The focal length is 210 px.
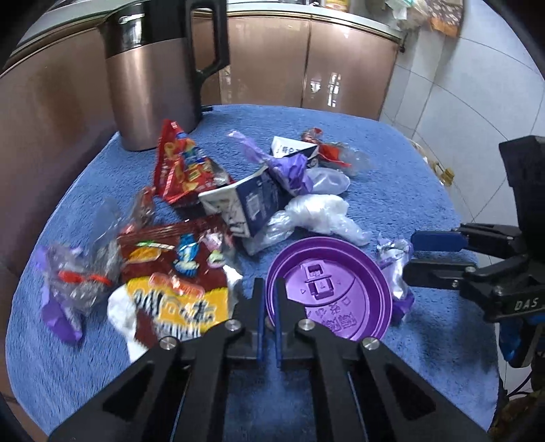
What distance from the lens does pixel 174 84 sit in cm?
22.3

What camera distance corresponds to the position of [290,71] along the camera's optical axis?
2.719 ft

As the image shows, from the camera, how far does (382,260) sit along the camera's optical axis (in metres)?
0.14

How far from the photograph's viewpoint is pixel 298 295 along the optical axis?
13.4 centimetres

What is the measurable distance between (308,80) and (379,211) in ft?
3.25

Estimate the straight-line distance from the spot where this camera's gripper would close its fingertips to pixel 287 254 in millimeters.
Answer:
24

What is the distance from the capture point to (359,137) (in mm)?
302

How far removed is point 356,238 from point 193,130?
28.7 cm

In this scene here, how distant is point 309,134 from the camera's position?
9.89 inches

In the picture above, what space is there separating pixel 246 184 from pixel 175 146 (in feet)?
0.28

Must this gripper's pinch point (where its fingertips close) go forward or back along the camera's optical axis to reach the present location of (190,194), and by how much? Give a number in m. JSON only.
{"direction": "forward", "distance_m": 0.026}

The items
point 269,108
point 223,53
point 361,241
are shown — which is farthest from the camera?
point 269,108

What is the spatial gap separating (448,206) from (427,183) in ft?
0.16

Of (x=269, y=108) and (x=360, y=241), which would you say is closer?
(x=360, y=241)

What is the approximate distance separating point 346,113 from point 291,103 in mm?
311

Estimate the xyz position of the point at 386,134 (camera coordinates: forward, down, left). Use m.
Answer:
(0.326, -0.181, -0.224)

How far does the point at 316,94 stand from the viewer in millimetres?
916

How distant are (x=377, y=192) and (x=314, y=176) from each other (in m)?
0.10

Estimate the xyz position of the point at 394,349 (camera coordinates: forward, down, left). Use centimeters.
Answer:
(11.8, 9.1, -9.5)

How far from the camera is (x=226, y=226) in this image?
146 millimetres

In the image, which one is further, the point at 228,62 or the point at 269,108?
the point at 269,108

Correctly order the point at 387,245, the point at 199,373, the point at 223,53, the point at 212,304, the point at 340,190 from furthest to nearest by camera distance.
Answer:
the point at 223,53 → the point at 340,190 → the point at 387,245 → the point at 212,304 → the point at 199,373

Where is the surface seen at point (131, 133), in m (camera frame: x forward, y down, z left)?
(0.242, -0.145, 0.208)

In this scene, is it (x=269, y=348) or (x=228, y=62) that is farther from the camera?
(x=228, y=62)

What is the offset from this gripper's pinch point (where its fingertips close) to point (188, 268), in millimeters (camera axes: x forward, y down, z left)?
(-8, -10, 50)

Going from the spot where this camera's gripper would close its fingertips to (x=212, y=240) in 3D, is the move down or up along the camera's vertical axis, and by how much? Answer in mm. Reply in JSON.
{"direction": "up", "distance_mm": 27}

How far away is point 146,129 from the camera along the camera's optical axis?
0.798 feet
